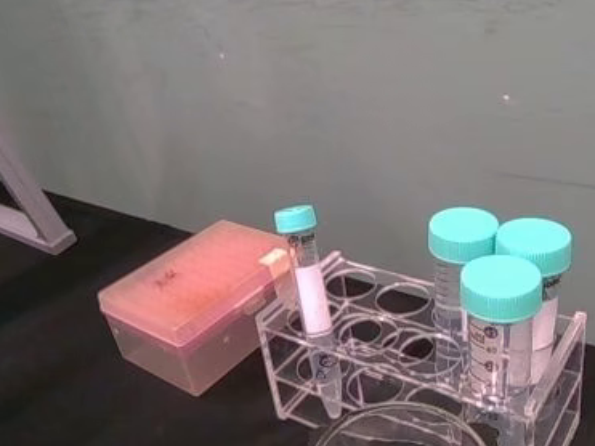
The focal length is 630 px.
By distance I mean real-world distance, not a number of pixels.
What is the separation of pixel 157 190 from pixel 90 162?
0.184m

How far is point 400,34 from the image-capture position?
0.675 meters

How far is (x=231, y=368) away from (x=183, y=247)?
9.7 cm

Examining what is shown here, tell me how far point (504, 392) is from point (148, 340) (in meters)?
0.227

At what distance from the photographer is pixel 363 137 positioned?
0.774 meters

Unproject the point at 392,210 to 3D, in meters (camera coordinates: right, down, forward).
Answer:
(0.122, -0.015, 0.801)

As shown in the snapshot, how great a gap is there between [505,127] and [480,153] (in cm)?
4.5

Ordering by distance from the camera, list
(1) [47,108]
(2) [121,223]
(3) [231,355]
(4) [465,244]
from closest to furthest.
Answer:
(4) [465,244], (3) [231,355], (2) [121,223], (1) [47,108]

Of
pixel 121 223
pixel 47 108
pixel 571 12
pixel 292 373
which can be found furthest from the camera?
pixel 47 108

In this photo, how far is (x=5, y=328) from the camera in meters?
0.504

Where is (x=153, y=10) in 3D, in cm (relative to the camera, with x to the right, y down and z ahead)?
(-20.1, -29.9, 90.5)

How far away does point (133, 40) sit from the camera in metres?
0.964

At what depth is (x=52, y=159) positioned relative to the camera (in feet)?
4.269

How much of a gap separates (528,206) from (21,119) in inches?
40.74

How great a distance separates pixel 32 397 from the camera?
1.405ft

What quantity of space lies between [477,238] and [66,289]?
376 mm

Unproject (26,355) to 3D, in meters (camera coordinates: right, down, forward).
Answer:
(-0.193, 0.095, 0.470)

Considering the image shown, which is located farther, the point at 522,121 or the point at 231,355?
the point at 522,121

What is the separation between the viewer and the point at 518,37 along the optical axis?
595 millimetres

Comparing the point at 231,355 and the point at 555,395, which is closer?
the point at 555,395

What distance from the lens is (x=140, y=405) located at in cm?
40.4

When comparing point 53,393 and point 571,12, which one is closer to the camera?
point 53,393

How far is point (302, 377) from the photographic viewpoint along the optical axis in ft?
1.160
